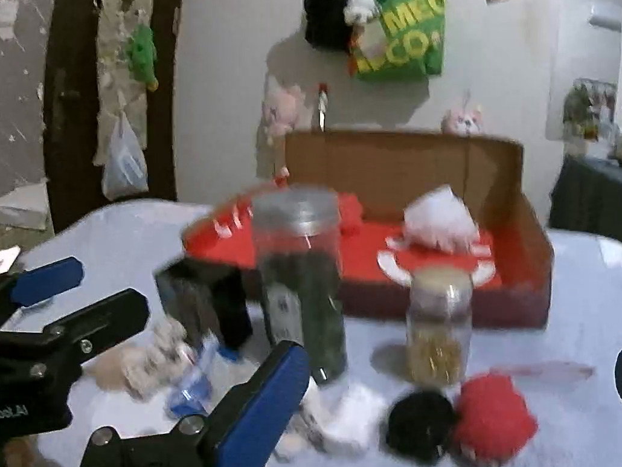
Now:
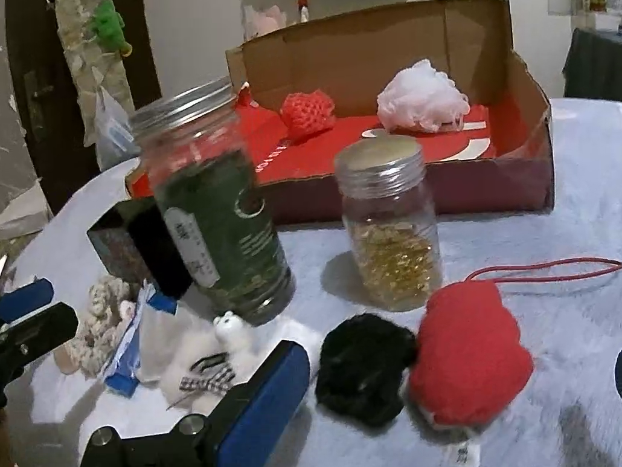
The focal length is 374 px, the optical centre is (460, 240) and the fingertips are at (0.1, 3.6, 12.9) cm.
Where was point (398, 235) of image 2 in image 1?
[438, 337]
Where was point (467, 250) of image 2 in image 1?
[480, 352]
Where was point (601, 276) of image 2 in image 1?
[576, 380]
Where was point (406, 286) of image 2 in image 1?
[441, 373]
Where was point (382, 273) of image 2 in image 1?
[426, 362]
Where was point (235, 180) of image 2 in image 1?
[330, 273]
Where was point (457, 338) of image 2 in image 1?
[488, 405]
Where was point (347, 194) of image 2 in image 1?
[416, 303]
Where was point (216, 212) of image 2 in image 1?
[309, 294]
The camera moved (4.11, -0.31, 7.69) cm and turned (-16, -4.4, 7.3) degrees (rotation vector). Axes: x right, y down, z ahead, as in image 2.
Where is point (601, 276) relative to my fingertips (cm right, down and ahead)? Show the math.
Same point in image 1: (576, 380)
Lens distortion: too large to triangulate
Estimated depth ≈ 18.9 cm
Right of the camera ≈ 7.5 cm
Down from the camera ≈ 2.0 cm
From the fingertips = (right, down, depth) - fingertips = (7.5, 2.0, 18.9) - (0.1, 3.6, 12.9) = (7.4, -1.6, 6.0) cm
Between the fingers? no
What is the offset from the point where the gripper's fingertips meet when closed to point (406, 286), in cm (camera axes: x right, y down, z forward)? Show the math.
Same point in image 1: (441, 373)
Lens distortion: small
With the camera's turn undone = (441, 373) rotated by (16, 4.4, -7.3) degrees = (480, 263)
Shift in x = 480 - 406 = 74 px
Pixels from centre = 480 - 460 = 20 px
Depth = (focal length × move right - pixels from centre × move ahead) / shift = (374 × 4.11 - 20 × 7.69) / 74 = (1537.14 - 153.8) / 74 = 1383.34 / 74 = 18.7 cm
Right of the camera = (x - centre x) × depth / focal length = (406 - 460) × 18.7 / 374 = -2.7 cm
Down from the camera = (y - centre y) × depth / focal length = (286 - 240) × 18.7 / 374 = 2.3 cm
From the fingertips = (right, down, depth) - fingertips = (-2.7, 2.3, 18.7) - (0.1, 3.6, 12.9) = (-2.8, -1.3, 5.8) cm
Between the fingers? no
